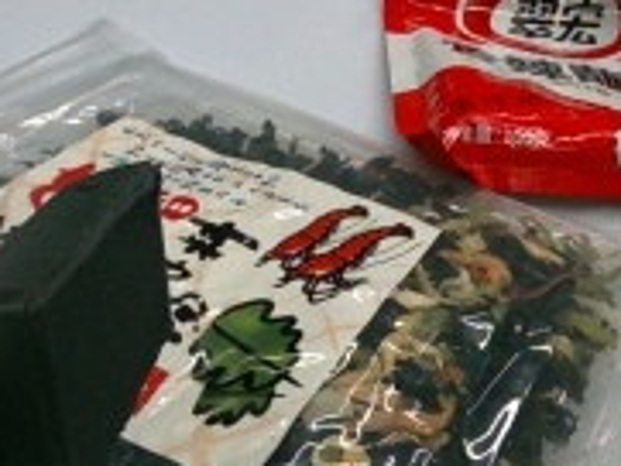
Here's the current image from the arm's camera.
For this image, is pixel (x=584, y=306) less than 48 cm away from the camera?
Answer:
Yes
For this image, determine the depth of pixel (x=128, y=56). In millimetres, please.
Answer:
319 mm
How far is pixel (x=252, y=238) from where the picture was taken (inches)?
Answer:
8.3 in
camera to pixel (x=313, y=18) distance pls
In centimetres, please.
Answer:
35.0 cm
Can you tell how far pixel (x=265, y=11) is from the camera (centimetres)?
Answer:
35.4 cm
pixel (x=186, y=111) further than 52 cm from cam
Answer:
No
